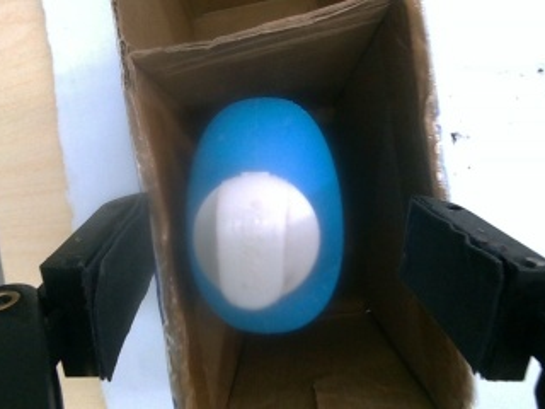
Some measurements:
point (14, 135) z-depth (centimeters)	30.8
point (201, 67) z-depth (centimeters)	13.9
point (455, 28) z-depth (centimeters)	28.5
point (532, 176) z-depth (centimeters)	28.4
